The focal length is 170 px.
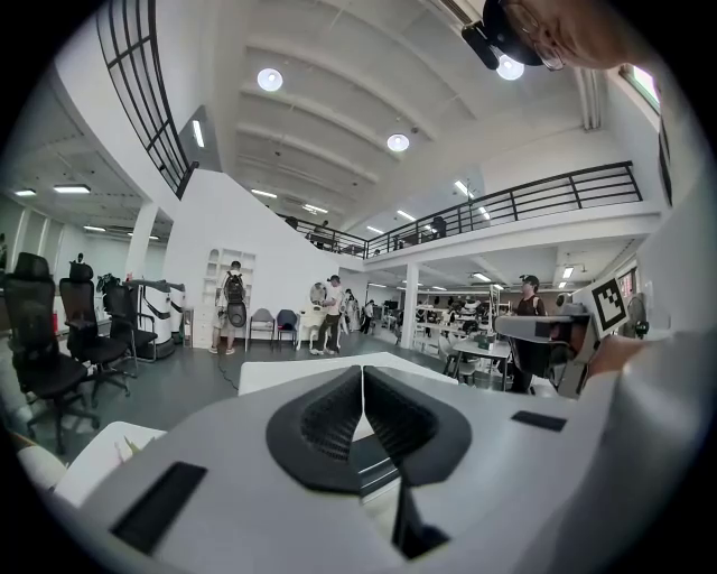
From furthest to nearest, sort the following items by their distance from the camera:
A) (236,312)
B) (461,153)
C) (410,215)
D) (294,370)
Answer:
(410,215)
(461,153)
(236,312)
(294,370)

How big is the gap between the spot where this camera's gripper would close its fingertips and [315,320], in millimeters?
3631

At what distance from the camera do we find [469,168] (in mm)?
3387

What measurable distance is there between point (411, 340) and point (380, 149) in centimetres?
582.2

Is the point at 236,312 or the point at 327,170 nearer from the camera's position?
the point at 236,312

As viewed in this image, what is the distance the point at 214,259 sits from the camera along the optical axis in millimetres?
2617

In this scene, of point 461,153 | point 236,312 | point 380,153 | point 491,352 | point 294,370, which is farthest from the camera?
point 380,153

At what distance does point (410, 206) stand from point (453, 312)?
4.761 metres

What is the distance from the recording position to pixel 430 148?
13.002 ft

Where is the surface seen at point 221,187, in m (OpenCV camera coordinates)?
(-2.878, -2.075, 2.669)

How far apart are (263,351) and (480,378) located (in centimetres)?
394.5

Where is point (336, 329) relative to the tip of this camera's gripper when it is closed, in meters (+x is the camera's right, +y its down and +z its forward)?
(-0.463, 0.837, 3.339)

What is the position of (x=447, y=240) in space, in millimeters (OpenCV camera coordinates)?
(1892, -978, 3286)

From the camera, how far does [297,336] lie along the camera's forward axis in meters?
3.317

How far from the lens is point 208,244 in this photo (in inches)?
101.00

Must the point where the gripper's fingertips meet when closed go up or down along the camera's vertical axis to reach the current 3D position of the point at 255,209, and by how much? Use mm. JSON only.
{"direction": "up", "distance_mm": 1714}

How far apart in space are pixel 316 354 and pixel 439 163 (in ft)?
19.109

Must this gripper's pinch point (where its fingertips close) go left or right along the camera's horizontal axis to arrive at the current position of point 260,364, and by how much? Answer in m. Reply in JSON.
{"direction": "left", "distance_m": 0.214}

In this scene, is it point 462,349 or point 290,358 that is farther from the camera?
point 290,358

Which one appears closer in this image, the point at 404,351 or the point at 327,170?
the point at 404,351

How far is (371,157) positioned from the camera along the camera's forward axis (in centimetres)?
484.9

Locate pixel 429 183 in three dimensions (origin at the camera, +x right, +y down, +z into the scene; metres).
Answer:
(2.086, -3.030, 4.298)

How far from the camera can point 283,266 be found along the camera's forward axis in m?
3.491

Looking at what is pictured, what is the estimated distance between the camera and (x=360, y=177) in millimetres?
5654

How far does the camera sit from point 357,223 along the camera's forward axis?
7.130 meters

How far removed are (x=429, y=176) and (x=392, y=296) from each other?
183.22 inches

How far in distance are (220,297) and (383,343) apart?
410.2 cm
